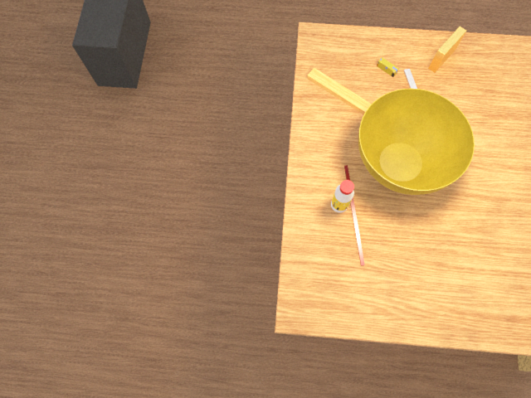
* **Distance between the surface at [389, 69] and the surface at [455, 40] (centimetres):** 17
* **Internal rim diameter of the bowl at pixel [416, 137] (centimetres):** 25
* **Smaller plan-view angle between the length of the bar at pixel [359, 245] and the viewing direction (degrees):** 3
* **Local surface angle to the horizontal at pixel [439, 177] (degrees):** 54
